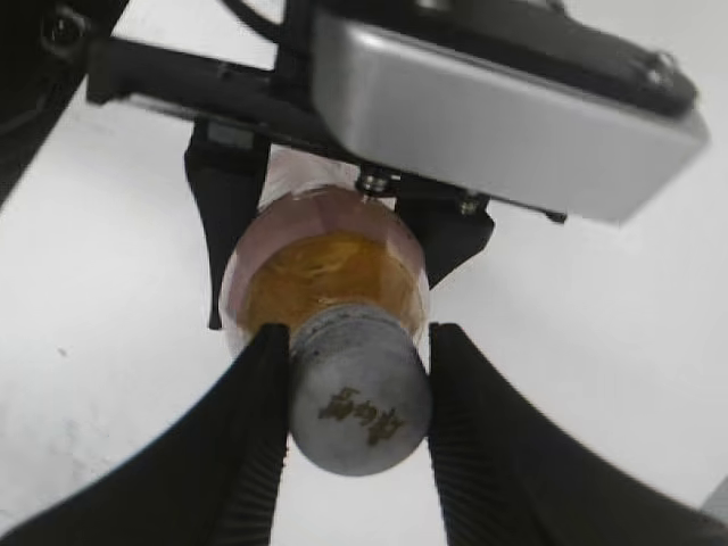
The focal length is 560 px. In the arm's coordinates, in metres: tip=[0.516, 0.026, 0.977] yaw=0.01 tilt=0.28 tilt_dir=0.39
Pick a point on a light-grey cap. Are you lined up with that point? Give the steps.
Light-grey cap: at (358, 404)
Where the gripper would land: (361, 368)
Gap right in the image ≈ -0.005 m
Gap up in the image ≈ 0.002 m
Image right, in the arm's axes = (cos(yaw), sin(yaw)) = (cos(0.01), sin(0.01)) = (1.000, 0.010)
Image up, in the arm's axes = (-sin(yaw), cos(yaw)) = (-0.010, 1.000)
Move = gap right * image right + gap up * image up = -0.005 * (1.000, 0.010) + 0.002 * (-0.010, 1.000) = (-0.005, 0.002) m
Goal = tip + move = (0.516, 0.026) + (-0.005, 0.002) = (0.511, 0.028) m
Length of the move = sqrt((-0.005)^2 + 0.002^2) = 0.005 m
Lined up (within 0.02 m)? 0.005 < 0.02, so yes
